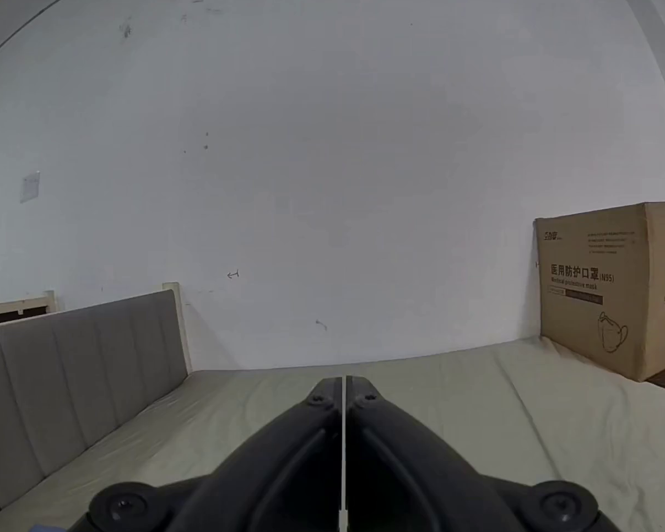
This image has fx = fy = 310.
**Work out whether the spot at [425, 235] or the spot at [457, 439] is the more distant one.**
The spot at [425, 235].

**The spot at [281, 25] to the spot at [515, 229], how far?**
139.0 cm.

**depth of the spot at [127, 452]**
58.5 cm.

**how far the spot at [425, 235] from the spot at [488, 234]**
27.2 cm.

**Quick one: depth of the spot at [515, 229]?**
114.3 cm.

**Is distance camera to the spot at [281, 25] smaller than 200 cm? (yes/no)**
Yes.

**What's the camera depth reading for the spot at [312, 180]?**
118.5 cm.

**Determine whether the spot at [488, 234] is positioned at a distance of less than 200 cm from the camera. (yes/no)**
Yes.

